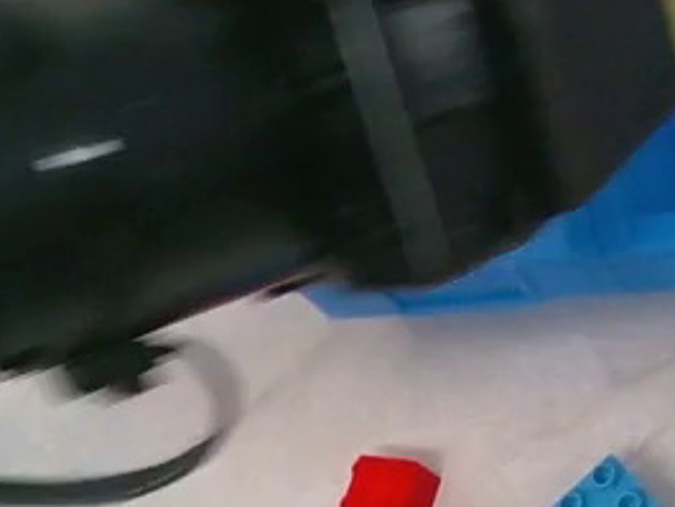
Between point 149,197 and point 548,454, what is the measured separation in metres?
0.277

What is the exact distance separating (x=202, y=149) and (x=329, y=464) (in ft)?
1.063

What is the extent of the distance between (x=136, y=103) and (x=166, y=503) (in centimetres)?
39.2

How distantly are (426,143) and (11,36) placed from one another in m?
0.058

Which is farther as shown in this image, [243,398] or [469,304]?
[243,398]

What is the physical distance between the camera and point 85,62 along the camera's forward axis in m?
0.149

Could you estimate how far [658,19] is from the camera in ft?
0.589

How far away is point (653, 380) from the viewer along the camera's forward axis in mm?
378

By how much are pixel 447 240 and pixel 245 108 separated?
0.116ft

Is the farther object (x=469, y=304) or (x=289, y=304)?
(x=289, y=304)

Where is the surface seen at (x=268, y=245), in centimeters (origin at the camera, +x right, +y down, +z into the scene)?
(-1.0, -0.1, 16.2)

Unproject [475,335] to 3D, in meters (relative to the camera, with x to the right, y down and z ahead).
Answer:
(0.062, 0.037, 0.447)

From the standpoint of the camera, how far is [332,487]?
1.474ft

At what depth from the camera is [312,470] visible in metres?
0.462

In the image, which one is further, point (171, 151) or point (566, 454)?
point (566, 454)

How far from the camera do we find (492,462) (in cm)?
40.3

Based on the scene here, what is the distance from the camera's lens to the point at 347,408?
0.469 m

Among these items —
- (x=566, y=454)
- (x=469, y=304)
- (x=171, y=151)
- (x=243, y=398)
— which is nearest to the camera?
(x=171, y=151)

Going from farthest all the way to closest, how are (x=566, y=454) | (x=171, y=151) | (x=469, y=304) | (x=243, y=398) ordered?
(x=243, y=398), (x=469, y=304), (x=566, y=454), (x=171, y=151)

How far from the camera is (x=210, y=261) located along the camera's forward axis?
15.8 cm

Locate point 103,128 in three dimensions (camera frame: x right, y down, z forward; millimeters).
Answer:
(-31, -17, 147)

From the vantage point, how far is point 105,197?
0.147 m

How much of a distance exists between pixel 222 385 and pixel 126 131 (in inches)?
15.41
